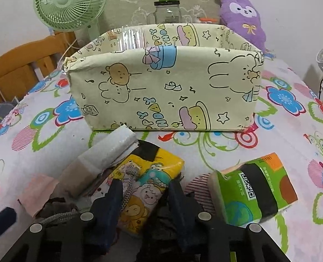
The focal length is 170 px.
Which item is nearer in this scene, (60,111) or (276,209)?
(276,209)

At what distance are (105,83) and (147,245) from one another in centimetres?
13.9

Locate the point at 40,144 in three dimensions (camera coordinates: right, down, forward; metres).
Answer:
(-0.172, 0.016, 0.199)

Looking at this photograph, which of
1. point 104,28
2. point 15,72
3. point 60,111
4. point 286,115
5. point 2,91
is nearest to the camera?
point 286,115

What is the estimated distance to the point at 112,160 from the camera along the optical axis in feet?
0.524

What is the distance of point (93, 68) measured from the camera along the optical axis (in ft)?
0.446

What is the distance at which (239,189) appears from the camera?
0.358ft

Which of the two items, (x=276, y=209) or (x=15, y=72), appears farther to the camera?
(x=15, y=72)

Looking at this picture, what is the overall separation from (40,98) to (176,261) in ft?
1.281

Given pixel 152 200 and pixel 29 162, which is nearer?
pixel 152 200

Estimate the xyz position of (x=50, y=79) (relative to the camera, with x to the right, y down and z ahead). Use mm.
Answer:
(-298, -146, 378)

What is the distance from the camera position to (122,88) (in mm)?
155

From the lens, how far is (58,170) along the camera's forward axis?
0.166m

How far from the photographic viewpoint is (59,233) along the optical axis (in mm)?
58

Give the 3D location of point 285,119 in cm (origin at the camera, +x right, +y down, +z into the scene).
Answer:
(18.0, -1.9, 19.7)

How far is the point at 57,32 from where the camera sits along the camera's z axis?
48.4cm

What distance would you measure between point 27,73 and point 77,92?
782 millimetres

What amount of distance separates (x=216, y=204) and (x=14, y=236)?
7.91 inches

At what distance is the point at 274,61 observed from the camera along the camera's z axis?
366 mm

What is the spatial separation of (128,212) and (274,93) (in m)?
0.288

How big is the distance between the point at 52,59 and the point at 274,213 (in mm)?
833

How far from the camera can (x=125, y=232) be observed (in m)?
0.117

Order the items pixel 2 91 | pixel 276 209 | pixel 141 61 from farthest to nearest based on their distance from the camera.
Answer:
1. pixel 2 91
2. pixel 141 61
3. pixel 276 209
